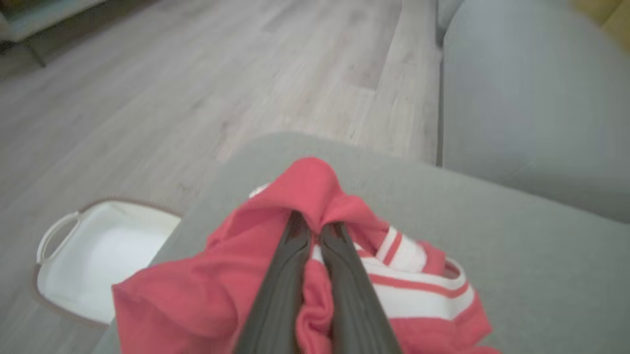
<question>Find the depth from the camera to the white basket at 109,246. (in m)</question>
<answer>The white basket at 109,246 sits about 0.536 metres away.</answer>
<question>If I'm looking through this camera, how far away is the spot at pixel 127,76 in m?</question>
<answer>Depth: 1.111 metres.</answer>
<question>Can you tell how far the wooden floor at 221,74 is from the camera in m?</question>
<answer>About 1.135 metres.</answer>
